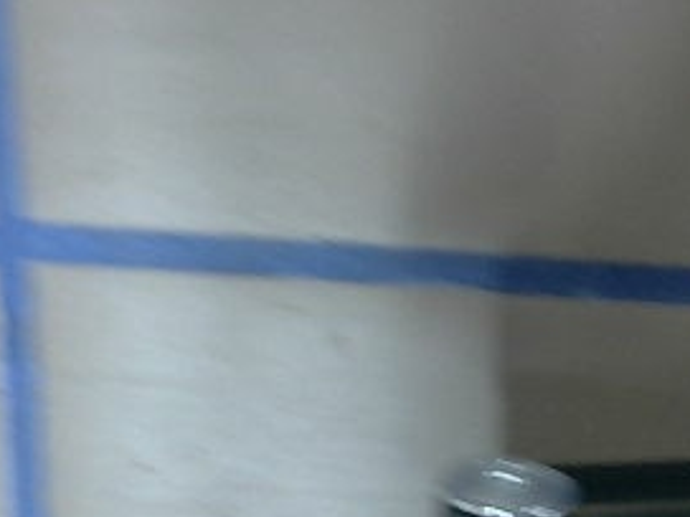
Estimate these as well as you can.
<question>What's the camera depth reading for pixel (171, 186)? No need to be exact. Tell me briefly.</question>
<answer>Roughly 29 centimetres.</answer>
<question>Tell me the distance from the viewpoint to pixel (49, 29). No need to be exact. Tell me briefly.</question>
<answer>Around 29 centimetres.</answer>
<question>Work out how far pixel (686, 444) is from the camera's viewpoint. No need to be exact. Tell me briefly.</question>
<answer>That's 30 centimetres.</answer>
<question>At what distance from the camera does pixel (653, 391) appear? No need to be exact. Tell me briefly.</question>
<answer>I'd say 29 centimetres.</answer>
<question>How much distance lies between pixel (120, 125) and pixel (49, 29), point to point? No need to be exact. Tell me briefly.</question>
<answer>roughly 3 centimetres</answer>
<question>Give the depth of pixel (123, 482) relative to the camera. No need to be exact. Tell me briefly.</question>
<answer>The depth is 31 centimetres.</answer>
